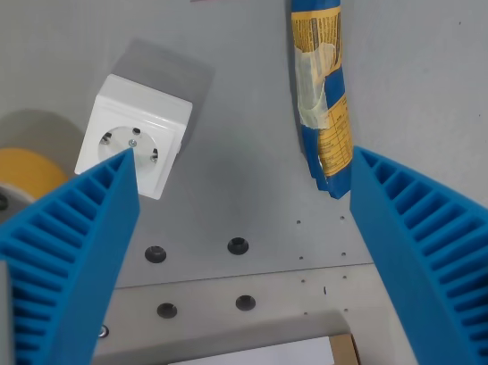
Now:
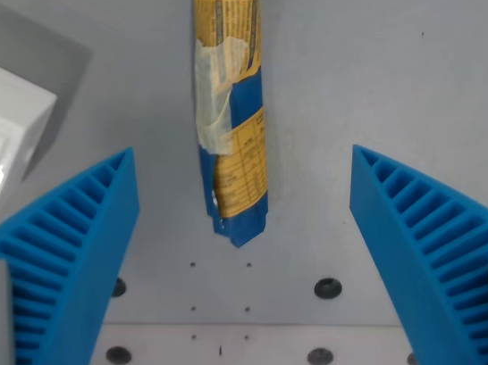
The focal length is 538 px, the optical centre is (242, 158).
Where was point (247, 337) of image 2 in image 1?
[345, 277]
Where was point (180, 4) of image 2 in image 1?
[279, 25]
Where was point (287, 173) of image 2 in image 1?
[366, 140]
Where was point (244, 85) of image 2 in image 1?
[332, 76]
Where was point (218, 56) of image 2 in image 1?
[316, 57]
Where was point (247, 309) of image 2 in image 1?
[343, 253]
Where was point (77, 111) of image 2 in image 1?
[207, 112]
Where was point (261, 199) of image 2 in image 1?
[351, 161]
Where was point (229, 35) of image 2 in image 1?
[322, 41]
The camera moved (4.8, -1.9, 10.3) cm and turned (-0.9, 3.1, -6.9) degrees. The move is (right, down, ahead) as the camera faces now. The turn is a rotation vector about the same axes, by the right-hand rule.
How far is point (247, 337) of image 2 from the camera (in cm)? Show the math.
Same point in image 1: (345, 277)
Lens distortion: small
With the camera's turn undone = (345, 277) rotated by (0.9, -3.1, 6.9) degrees = (301, 277)
Disparity in y = 277 − 337 = -60 px
Pixels from centre = 277 − 158 = 119 px
Depth = (focal length × move down − pixels from centre × move ahead) / disparity = (538 × (-1.9) − 119 × 10.3) / (-60) = (-1022.2 − 1225.7) / (-60) = -2247.9 / (-60) = 37.5 cm
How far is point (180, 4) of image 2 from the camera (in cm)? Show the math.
Same point in image 1: (279, 25)
Lens distortion: small
With the camera's turn undone = (279, 25) rotated by (0.9, -3.1, 6.9) degrees = (266, 20)
Disparity in x = 266 − 180 = 86 px
Pixels from centre = 266 − 242 = 24 px
Depth = (focal length × move right − pixels from centre × move ahead) / disparity = (538 × 4.8 − 24 × 10.3) / 86 = (2582.4 − 247.2) / 86 = 2335.2 / 86 = 27.2 cm
